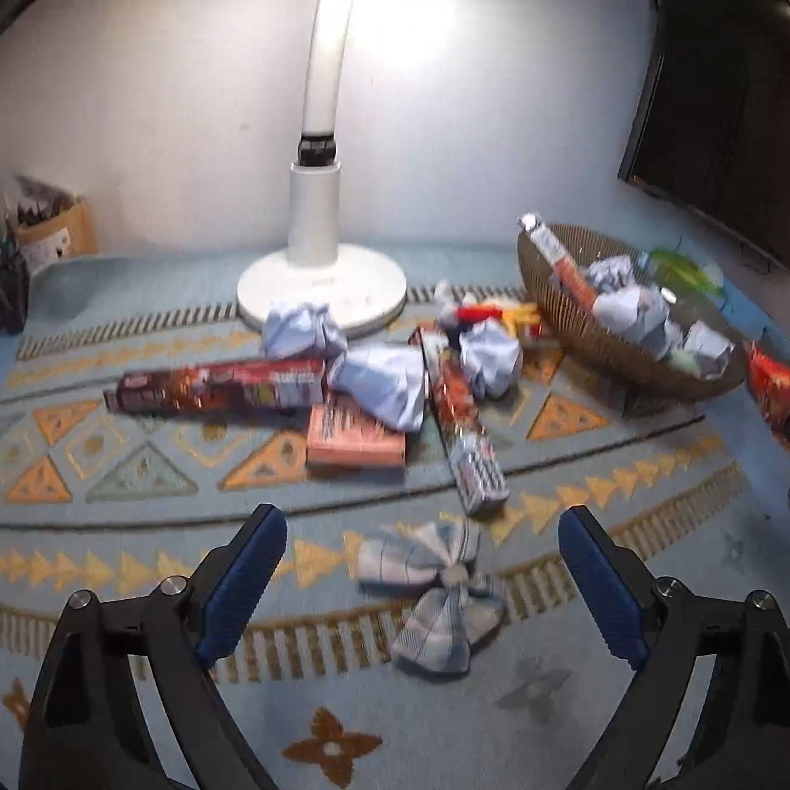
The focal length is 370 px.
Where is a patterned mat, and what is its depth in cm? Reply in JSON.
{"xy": [118, 533], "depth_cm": 15.4}
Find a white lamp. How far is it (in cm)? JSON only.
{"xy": [319, 287], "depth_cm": 31.3}
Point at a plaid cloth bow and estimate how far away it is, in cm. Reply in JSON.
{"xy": [440, 595], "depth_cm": 15.7}
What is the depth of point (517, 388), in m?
0.28
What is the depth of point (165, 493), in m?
0.18
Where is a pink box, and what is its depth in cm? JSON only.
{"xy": [356, 437], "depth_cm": 20.6}
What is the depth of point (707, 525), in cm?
21.4
